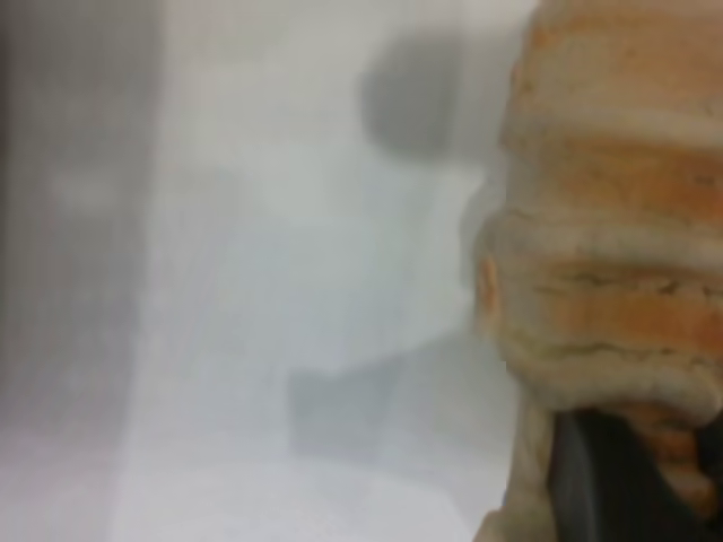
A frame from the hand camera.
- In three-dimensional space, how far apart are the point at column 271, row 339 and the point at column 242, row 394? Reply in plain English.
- Measured in 3D, the distance from the point at column 271, row 339 to the point at column 242, row 394 is 18mm.
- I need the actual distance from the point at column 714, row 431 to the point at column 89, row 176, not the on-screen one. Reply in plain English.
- From the point at column 714, row 431 to the point at column 89, row 176 it is 148mm.
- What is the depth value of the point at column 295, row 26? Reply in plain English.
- The distance from the camera to the point at column 295, row 26 is 164mm.
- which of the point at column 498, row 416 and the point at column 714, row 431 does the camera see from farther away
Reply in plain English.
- Seen from the camera, of the point at column 498, row 416 and the point at column 714, row 431 the further one is the point at column 498, row 416.
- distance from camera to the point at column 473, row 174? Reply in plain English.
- The z-distance from the camera to the point at column 473, row 174 is 173mm.
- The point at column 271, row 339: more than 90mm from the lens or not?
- yes
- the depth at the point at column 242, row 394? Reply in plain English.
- From where the picture was taken, the point at column 242, row 394 is about 187mm away.
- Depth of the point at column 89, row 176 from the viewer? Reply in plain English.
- The depth of the point at column 89, row 176 is 174mm.
